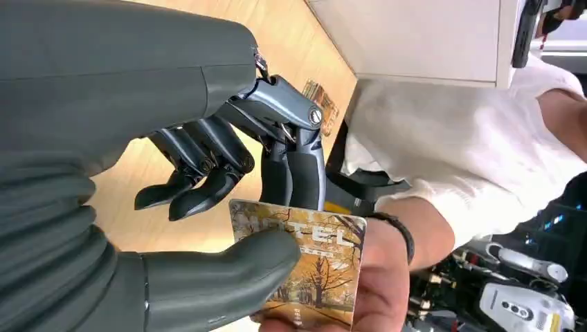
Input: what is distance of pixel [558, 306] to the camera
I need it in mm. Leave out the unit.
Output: 1103
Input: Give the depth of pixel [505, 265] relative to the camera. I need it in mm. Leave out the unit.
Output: 1333
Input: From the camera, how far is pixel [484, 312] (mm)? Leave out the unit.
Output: 1184
